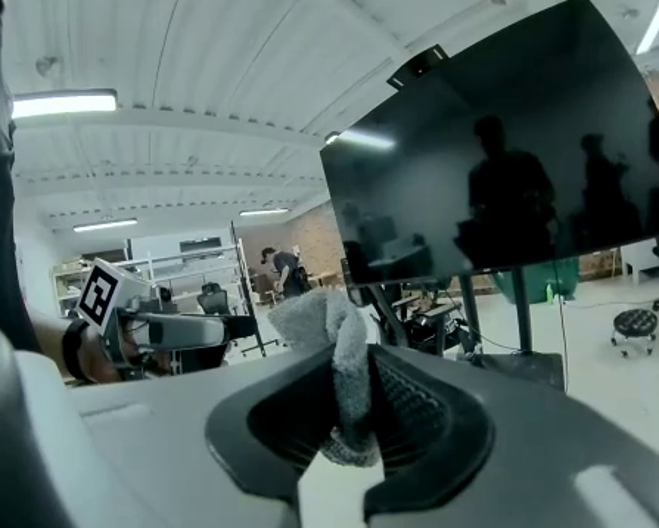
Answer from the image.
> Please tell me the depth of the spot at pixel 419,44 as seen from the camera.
1.426 m
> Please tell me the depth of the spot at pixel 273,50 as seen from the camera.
1.405 m
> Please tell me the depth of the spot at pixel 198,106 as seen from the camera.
1.866 m
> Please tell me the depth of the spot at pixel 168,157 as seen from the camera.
2.576 m
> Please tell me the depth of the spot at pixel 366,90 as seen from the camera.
2.063 m
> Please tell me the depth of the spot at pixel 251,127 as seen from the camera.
2.361 m
